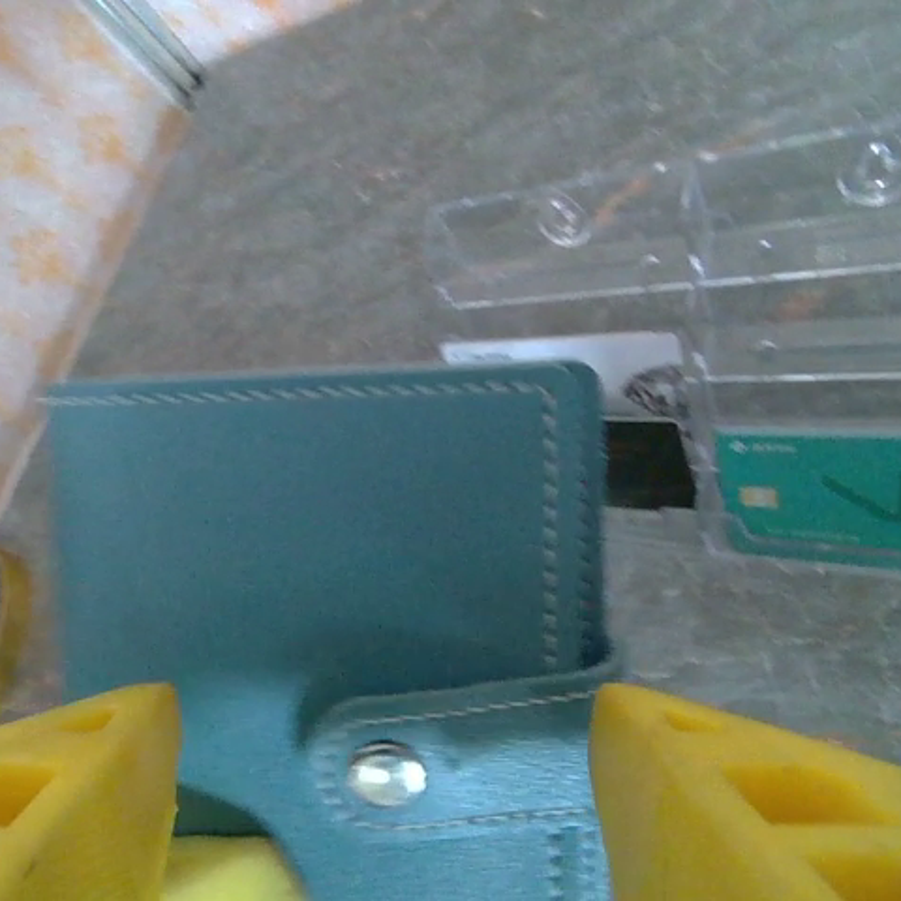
**Question:** From the wrist camera's view, which side of the teal-green card seen at x=888, y=502 faces away from the gripper: left or right?
**Answer:** Right.

**Question:** If only the left half of the picture were blacked out, would the teal-green card seen at x=888, y=502 be mostly blacked out too?
**Answer:** No.

